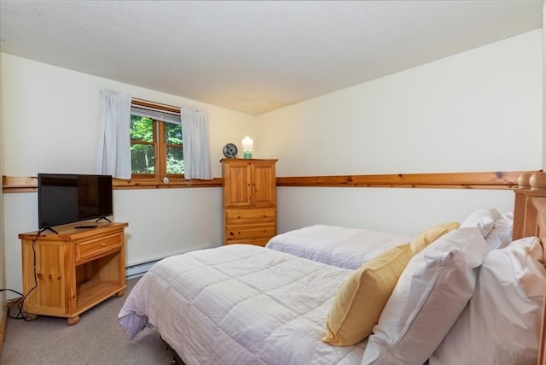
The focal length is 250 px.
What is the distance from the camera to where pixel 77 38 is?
204cm

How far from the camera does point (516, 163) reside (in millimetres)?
2115

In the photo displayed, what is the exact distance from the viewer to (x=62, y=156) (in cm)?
258

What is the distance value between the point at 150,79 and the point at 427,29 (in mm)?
2732

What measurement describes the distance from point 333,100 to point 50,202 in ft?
10.4

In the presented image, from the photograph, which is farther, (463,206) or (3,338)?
(463,206)

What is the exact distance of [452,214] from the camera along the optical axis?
2428 mm

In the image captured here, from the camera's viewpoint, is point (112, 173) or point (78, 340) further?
point (112, 173)

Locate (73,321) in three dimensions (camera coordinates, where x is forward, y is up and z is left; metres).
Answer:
(2.01, -1.11, 1.58)

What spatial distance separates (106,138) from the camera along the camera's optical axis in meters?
2.78

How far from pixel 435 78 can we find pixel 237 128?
108 inches

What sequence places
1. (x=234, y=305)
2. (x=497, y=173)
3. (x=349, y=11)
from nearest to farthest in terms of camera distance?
(x=234, y=305), (x=349, y=11), (x=497, y=173)

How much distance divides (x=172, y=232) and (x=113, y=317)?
4.37 feet

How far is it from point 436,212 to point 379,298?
6.75 ft

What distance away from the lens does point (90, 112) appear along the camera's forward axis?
276 cm

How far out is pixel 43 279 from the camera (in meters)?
2.05

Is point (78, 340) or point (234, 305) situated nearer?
point (234, 305)

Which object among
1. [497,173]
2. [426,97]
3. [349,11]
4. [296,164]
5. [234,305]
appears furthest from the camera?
[296,164]

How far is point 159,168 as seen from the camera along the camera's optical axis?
330 centimetres

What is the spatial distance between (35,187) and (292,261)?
2520 mm

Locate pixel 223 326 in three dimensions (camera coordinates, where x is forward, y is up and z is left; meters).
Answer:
(1.11, -0.63, 0.21)

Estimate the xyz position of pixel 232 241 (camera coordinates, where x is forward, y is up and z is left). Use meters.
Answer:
(3.38, -0.79, 0.54)

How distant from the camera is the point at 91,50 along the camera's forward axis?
2232 mm
